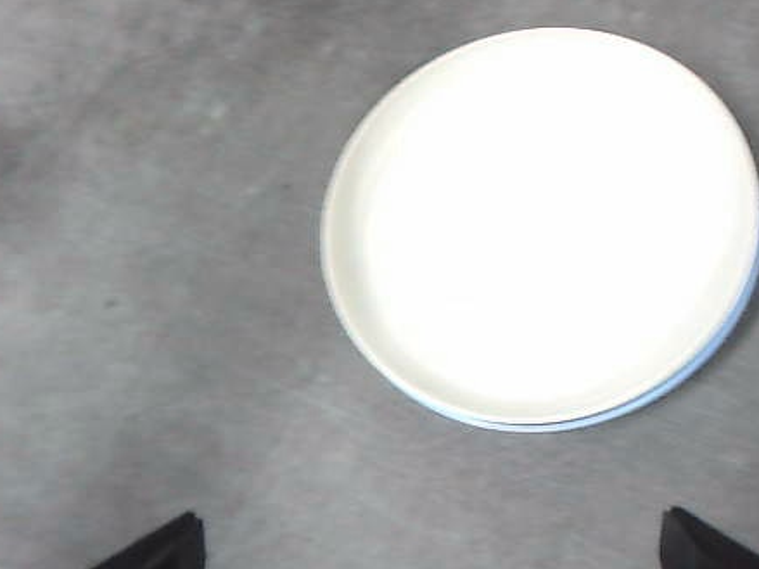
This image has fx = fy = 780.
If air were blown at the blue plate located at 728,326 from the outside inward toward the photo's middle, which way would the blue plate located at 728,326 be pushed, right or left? left
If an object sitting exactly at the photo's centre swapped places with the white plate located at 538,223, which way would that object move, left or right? right
